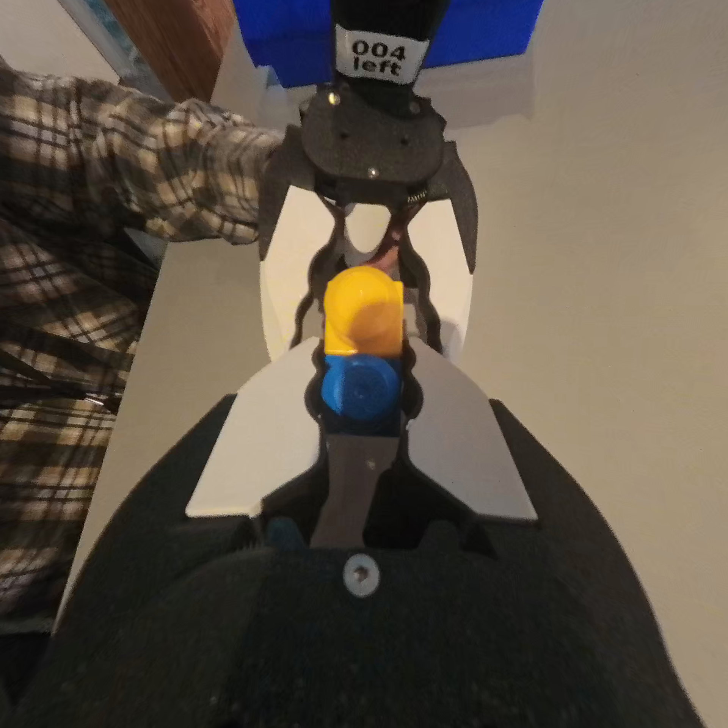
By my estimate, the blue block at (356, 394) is 3.9 inches from the camera.
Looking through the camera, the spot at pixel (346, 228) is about 7.2 inches away.
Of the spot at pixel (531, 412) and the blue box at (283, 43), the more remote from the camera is the blue box at (283, 43).
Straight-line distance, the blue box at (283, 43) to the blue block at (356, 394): 16.0 inches.
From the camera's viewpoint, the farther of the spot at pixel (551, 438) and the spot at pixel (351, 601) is the spot at pixel (551, 438).
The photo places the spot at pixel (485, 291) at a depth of 10.1 inches.
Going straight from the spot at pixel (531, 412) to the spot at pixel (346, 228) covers 7.2 inches.
